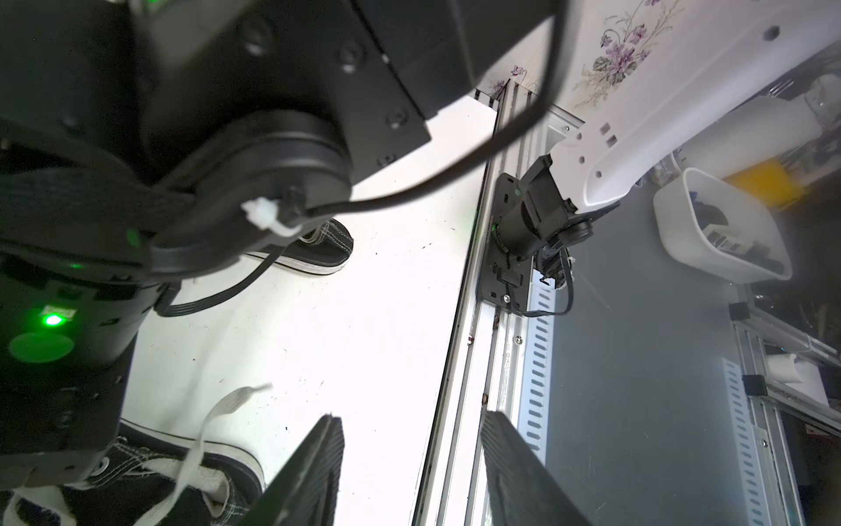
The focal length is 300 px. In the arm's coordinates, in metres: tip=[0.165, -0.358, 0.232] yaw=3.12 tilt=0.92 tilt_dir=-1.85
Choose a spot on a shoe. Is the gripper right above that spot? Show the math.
Shoe: at (316, 254)
Where the gripper would land: (344, 404)
Gap right in the image ~ -0.043 m
Gap up in the image ~ 0.129 m
Image right, in the arm's axes = (cos(yaw), sin(yaw)) = (cos(3.12), sin(3.12)) = (-1.000, 0.022)
Image up, in the arm's axes = (-sin(yaw), cos(yaw)) = (-0.022, -1.000)
Move = gap right * image right + gap up * image up = -0.043 * (-1.000, 0.022) + 0.129 * (-0.022, -1.000) = (0.040, -0.130) m
New position = tip + move = (0.165, -0.358) + (0.040, -0.130) = (0.205, -0.488) m
Length of the move = sqrt(0.040**2 + (-0.130)**2) = 0.136 m
Lined up (within 0.02 m)? 0.136 >= 0.02, so no
